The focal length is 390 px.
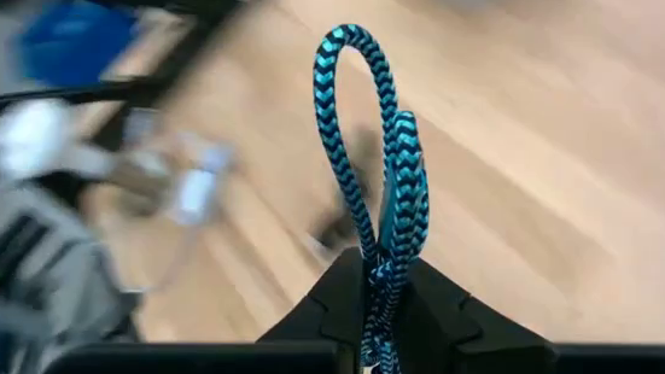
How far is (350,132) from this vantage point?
44.5 cm

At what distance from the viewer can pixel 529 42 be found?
0.388 m

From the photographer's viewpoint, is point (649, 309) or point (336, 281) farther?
point (649, 309)

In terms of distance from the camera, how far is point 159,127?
0.604 metres

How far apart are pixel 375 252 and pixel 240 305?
37.6cm

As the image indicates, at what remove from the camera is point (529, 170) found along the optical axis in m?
0.347

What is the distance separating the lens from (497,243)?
339mm

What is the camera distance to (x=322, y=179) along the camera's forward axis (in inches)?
17.36

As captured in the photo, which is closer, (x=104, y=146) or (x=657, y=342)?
(x=657, y=342)

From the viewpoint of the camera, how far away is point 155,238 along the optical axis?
527 mm

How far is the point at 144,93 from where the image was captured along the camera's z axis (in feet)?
2.009

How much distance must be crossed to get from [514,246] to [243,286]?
286mm

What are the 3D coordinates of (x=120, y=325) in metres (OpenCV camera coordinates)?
(-0.280, 0.182, 0.505)

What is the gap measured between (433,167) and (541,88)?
0.123 metres

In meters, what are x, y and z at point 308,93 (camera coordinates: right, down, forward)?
(-0.031, -0.118, 0.494)

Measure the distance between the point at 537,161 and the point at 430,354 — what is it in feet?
1.088

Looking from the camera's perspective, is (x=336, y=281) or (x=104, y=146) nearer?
(x=336, y=281)

